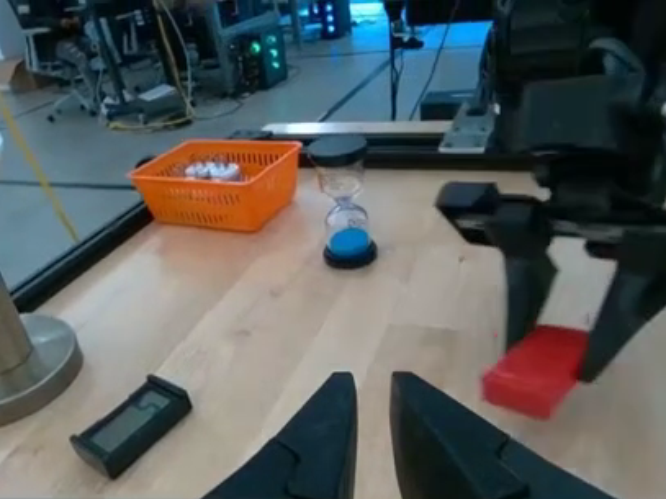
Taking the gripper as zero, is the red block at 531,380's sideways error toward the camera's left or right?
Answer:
right
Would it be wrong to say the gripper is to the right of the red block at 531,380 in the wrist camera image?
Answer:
yes
